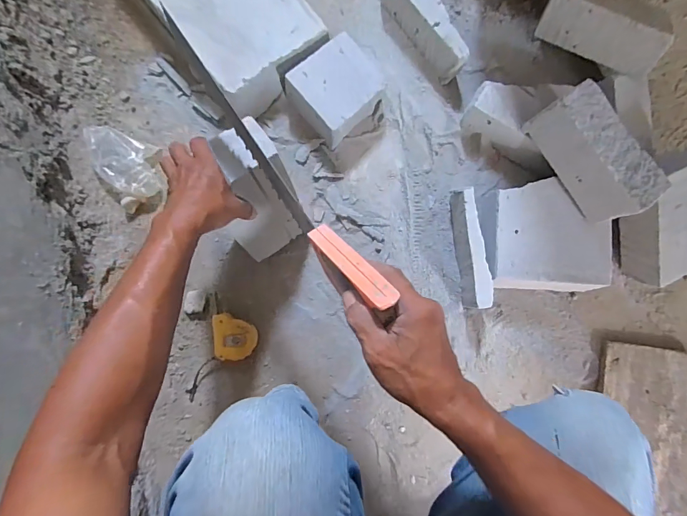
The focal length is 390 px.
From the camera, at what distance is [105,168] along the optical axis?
65.0cm

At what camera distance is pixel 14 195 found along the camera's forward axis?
480mm

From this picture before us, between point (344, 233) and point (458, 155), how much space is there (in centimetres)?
25.5

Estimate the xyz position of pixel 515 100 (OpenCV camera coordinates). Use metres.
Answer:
(0.291, -0.264, 0.641)

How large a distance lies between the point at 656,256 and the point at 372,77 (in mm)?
554

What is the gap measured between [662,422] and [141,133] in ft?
3.424

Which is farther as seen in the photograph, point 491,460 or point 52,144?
point 52,144

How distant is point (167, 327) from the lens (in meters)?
0.367

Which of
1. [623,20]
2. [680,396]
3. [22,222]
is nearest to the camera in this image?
[22,222]

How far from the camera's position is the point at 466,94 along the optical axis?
0.725 metres

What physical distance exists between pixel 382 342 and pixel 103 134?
59.7 centimetres

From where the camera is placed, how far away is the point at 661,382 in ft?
2.177

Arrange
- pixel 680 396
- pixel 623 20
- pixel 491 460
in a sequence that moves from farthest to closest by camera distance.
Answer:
pixel 680 396
pixel 623 20
pixel 491 460

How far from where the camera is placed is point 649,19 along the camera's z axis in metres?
0.590

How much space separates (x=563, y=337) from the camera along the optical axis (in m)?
0.686

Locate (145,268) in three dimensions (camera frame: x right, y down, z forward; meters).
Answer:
(-0.176, 0.009, 0.364)

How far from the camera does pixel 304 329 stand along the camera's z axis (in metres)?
0.672

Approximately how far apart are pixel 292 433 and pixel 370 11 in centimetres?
73.3

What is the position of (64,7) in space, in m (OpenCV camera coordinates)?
(-0.457, -0.413, 0.678)

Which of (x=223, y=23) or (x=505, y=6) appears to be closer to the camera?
(x=223, y=23)

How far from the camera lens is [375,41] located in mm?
713

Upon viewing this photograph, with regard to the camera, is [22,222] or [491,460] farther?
[22,222]

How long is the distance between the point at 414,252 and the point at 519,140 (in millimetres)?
266
